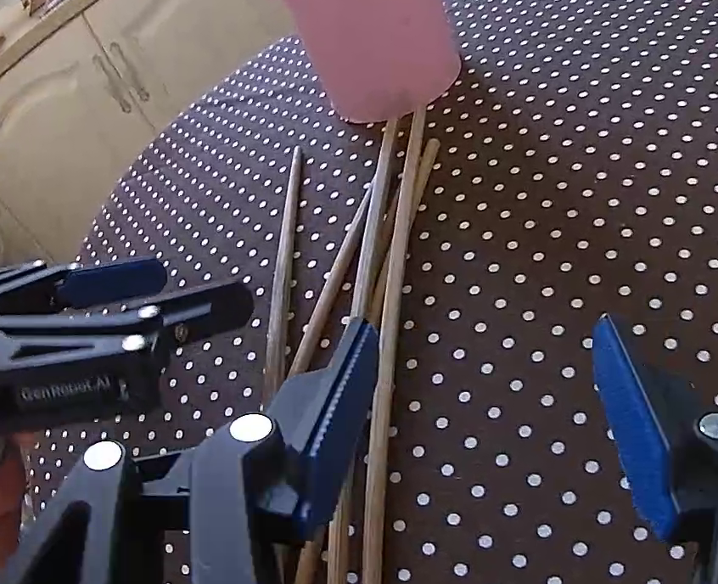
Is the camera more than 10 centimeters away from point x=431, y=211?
Yes
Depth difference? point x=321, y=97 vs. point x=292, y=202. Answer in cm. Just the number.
5.8
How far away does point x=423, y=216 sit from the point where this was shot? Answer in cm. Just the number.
22.2
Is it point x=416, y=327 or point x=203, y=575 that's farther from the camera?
point x=416, y=327
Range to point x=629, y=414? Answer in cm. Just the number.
8.4
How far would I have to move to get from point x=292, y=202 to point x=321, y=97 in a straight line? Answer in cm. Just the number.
9.7
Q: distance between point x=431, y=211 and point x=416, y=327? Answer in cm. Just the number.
5.7
